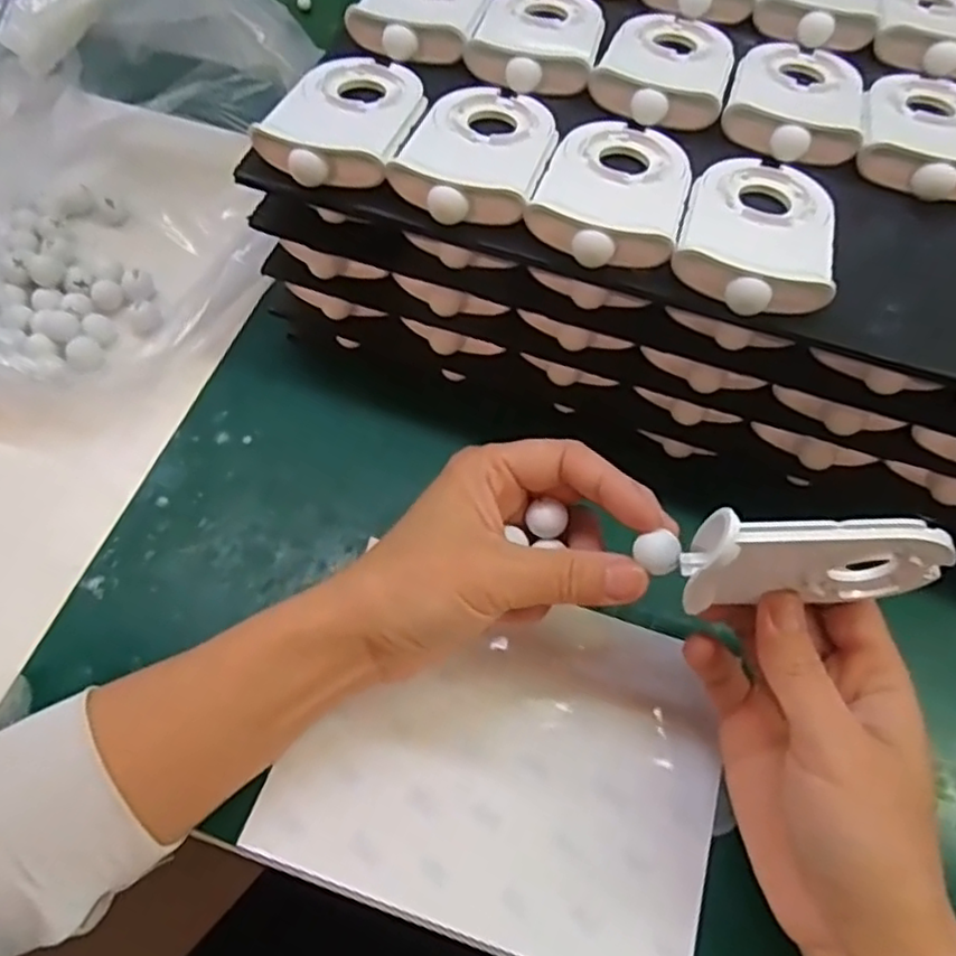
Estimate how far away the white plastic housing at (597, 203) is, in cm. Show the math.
Edge pixels: (527, 203), (686, 202)
True size: about 6.4 cm
Size in pixels = sqrt((686 - 527)^2 + (203 - 202)^2) = 159 px
Focal length: about 730 px
Depth = focal length * true size / size in pixels = 730 * 6.4 / 159 = 29.4 cm
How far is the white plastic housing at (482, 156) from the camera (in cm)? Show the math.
Edge pixels: (387, 165), (546, 165)
True size: about 6.7 cm
Size in pixels = 546 - 387 = 159 px
Depth = focal length * true size / size in pixels = 730 * 6.7 / 159 = 30.8 cm
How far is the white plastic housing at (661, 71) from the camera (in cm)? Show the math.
Edge pixels: (591, 70), (732, 70)
True size: about 6.5 cm
Size in pixels = 732 - 591 = 141 px
Depth = focal length * true size / size in pixels = 730 * 6.5 / 141 = 33.7 cm
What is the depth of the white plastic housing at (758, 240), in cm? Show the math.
Edge pixels: (674, 247), (834, 246)
True size: about 6.3 cm
Size in pixels = sqrt((834 - 674)^2 + (247 - 246)^2) = 160 px
Depth = focal length * true size / size in pixels = 730 * 6.3 / 160 = 28.7 cm
